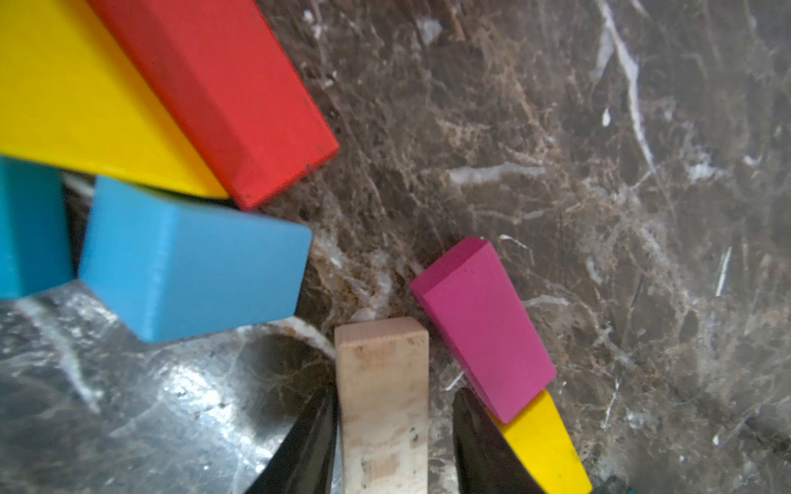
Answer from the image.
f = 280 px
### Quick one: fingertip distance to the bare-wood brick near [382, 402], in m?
Approximately 0.01 meters.

